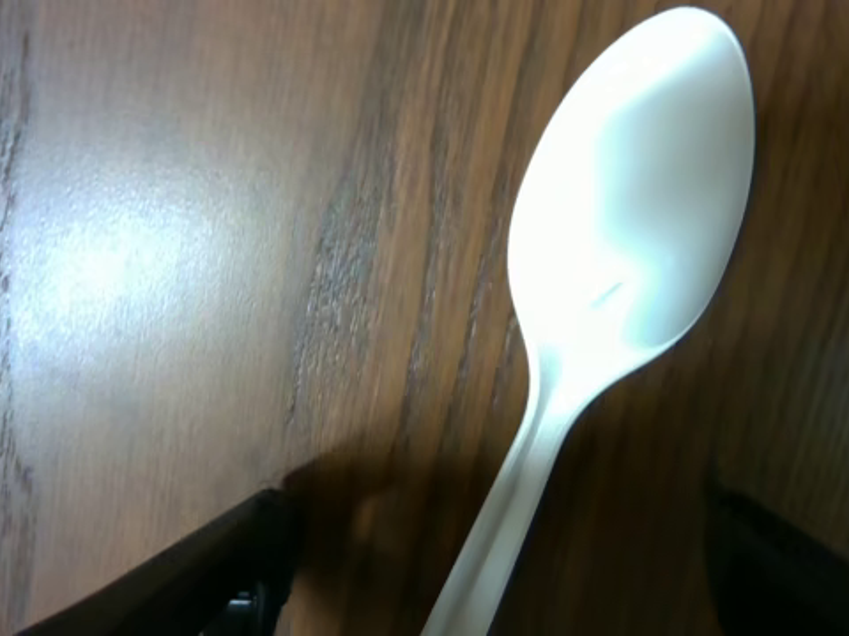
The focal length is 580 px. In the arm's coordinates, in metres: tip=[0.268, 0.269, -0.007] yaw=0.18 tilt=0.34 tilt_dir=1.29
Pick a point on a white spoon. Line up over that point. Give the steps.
White spoon: pixel (630, 202)
Where the gripper would land: (484, 506)
Offset right in the picture ≈ 0.022 m
Offset up in the picture ≈ 0.053 m
Picture right, in the arm's axes = (cos(yaw), sin(yaw)) = (cos(0.18), sin(0.18)) = (0.984, 0.179)
Picture up, in the arm's axes = (-sin(yaw), cos(yaw)) = (-0.179, 0.984)
Move = offset right · picture right + offset up · picture up = 0.022 · (0.984, 0.179) + 0.053 · (-0.179, 0.984) = (0.012, 0.056) m
Target = tip + move = (0.268, 0.269) + (0.012, 0.056) = (0.280, 0.325) m
Distance to move = √(0.012² + 0.056²) = 0.057 m
Lined up already (within 0.02 m)? 0.057 ≥ 0.02, so no
